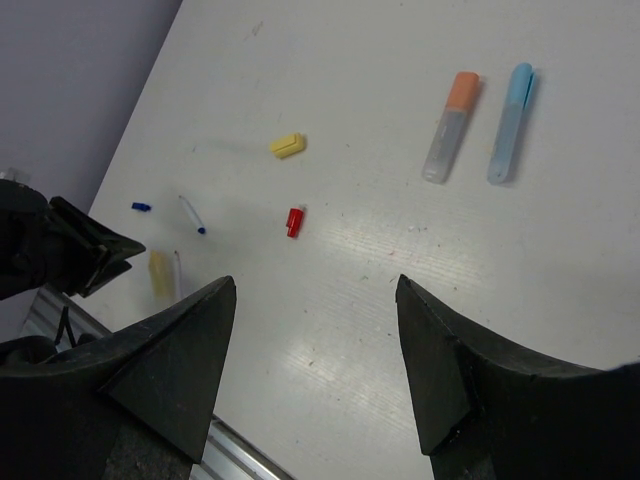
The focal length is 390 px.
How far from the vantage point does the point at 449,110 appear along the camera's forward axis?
0.402m

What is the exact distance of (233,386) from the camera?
465 millimetres

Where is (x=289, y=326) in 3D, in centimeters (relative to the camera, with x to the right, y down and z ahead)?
(-4.3, 10.1, 44.8)

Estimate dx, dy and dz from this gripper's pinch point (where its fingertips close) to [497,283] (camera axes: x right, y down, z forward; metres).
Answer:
(0.158, 0.022, 0.201)

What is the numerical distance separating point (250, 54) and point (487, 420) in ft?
2.133

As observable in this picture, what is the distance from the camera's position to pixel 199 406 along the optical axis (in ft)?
0.358

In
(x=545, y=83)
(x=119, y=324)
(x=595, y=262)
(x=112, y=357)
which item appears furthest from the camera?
(x=119, y=324)

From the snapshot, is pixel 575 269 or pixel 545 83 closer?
pixel 575 269

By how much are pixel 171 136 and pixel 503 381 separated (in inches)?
27.36

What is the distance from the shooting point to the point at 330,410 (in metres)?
0.398

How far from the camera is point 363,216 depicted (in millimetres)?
436

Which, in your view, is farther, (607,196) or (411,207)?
(411,207)

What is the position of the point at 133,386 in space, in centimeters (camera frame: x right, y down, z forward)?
(-3.6, 2.8, 7.3)

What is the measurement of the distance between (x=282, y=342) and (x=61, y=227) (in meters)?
0.283

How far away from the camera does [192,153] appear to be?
618mm

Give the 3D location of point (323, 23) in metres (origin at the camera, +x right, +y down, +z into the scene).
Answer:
(-0.006, -0.301, 0.549)

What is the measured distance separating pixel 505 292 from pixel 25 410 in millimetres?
355

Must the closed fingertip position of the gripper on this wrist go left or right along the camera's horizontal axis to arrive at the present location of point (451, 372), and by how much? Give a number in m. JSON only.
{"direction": "right", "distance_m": 0.030}

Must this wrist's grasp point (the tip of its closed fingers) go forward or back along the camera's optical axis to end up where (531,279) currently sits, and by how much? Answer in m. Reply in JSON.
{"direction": "forward", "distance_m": 0.188}

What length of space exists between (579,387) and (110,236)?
0.546 m

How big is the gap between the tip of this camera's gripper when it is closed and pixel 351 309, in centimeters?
27.3

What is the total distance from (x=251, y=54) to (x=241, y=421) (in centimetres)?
52.3

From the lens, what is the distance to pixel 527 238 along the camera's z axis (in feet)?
1.141

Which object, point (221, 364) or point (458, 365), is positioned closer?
point (458, 365)

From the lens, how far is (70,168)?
72.2cm

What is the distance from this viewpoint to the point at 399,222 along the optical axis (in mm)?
413

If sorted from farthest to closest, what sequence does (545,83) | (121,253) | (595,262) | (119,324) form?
(119,324) → (121,253) → (545,83) → (595,262)
